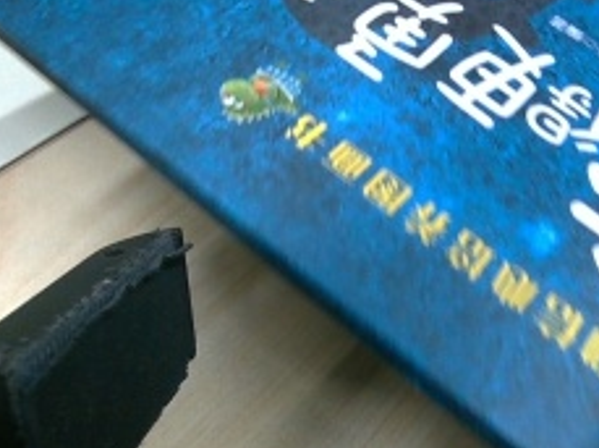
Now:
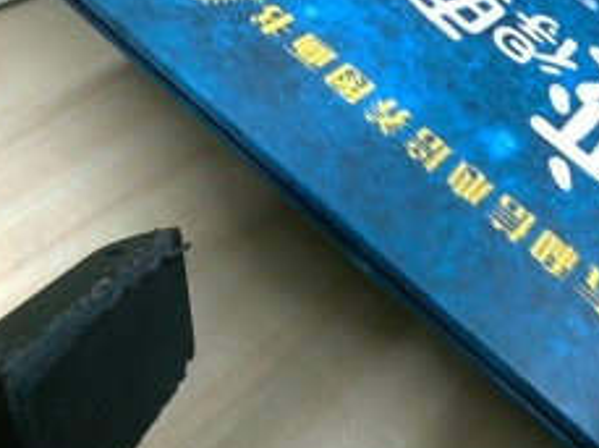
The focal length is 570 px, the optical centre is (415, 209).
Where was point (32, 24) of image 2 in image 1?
[49, 177]
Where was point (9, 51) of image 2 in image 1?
[28, 210]
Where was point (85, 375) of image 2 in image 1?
on the gripper
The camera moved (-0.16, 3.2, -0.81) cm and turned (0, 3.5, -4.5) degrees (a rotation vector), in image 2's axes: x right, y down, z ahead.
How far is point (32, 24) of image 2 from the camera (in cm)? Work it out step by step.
Same point in image 1: (49, 177)
Lens distortion: small
With the camera's turn undone = (49, 177) rotated by (0, -3.5, 4.5) degrees = (2, 144)
Disparity in y = 144 - 24 = 120 px
Pixels from centre = 144 - 209 = -65 px
Depth = (focal length * move down - pixels from centre * move ahead) / disparity = (570 * 3.2 - (-65) * (-0.81)) / 120 = (1824 - 52.65) / 120 = 1771.35 / 120 = 14.8 cm
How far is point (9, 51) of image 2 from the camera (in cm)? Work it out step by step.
Same point in image 1: (28, 210)
Lens distortion: small
With the camera's turn undone = (28, 210) rotated by (0, -3.5, 4.5) degrees = (-24, 177)
Disparity in y = 177 - 51 = 126 px
Pixels from centre = 177 - 209 = -32 px
Depth = (focal length * move down - pixels from centre * move ahead) / disparity = (570 * 3.2 - (-32) * (-0.81)) / 126 = (1824 - 25.92) / 126 = 1798.08 / 126 = 14.3 cm
